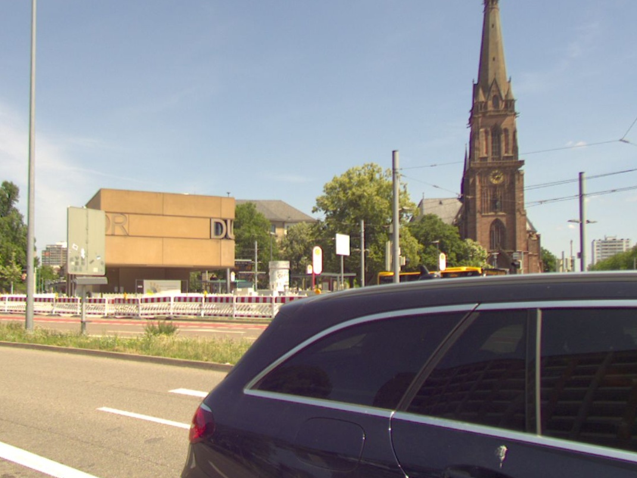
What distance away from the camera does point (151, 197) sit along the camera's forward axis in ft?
124

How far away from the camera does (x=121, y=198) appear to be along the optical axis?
3670cm

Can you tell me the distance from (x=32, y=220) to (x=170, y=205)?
23.2 metres

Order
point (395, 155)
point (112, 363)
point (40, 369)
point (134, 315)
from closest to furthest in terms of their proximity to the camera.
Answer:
point (40, 369) < point (112, 363) < point (395, 155) < point (134, 315)

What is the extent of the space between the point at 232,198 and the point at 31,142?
82.5 feet

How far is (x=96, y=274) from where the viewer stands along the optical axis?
14348 mm

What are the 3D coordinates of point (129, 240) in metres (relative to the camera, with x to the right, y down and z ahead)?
(-12.30, 0.04, 36.72)

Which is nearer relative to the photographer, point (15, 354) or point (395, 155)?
point (15, 354)

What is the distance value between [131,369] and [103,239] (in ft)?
19.1

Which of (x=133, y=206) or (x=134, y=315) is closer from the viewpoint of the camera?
(x=134, y=315)

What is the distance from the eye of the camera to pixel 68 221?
13.7 metres

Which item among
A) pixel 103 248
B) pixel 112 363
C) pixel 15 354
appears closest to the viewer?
pixel 112 363

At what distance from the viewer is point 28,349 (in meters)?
12.5

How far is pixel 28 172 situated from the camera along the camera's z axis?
50.2ft

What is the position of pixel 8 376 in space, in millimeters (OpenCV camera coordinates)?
(-5138, 2176, 9058)

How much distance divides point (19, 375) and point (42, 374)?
0.36m

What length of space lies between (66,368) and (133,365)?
3.80 feet

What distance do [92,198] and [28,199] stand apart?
81.4 feet

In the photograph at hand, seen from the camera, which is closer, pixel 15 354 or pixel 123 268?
pixel 15 354

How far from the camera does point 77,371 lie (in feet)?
31.3

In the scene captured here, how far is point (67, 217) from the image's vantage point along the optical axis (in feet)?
44.8

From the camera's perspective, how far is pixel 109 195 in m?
36.3

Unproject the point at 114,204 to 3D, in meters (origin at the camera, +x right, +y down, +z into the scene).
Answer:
(-13.16, -2.18, 36.43)
